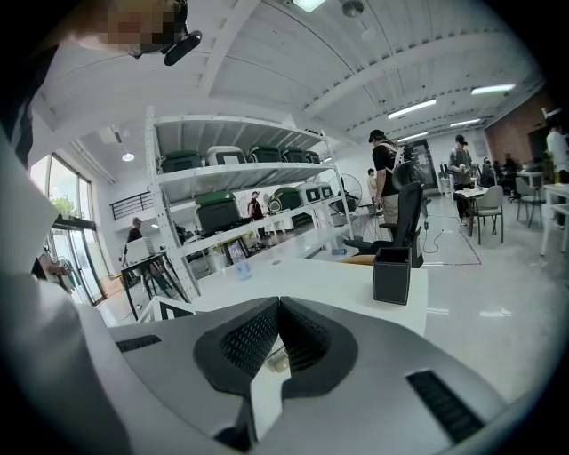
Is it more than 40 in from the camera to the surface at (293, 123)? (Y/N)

Y.

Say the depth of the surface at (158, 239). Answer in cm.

471.3

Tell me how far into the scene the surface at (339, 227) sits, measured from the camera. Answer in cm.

173.4

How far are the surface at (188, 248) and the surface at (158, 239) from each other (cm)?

641.5

